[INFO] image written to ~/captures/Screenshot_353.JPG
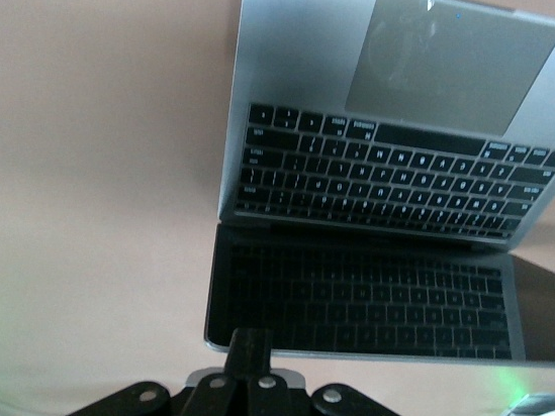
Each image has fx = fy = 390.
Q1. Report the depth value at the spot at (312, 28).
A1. 25.8 cm

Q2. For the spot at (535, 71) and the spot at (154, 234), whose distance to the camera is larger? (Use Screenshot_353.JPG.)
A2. The spot at (154, 234)

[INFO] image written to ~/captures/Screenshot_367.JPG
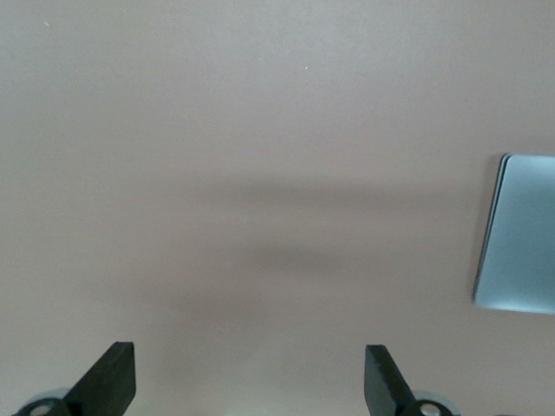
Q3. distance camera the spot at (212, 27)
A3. 46.6 cm

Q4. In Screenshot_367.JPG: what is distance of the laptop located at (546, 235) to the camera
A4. 49.8 cm

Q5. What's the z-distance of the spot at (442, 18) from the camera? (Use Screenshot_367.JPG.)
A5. 44.6 cm

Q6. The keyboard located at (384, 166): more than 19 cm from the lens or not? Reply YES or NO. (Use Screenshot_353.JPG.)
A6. YES

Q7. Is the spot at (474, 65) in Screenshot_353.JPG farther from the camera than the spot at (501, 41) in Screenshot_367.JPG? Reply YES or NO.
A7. NO

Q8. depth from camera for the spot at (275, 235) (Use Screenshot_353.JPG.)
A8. 35.7 cm

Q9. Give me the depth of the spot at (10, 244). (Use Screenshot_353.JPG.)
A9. 36.3 cm

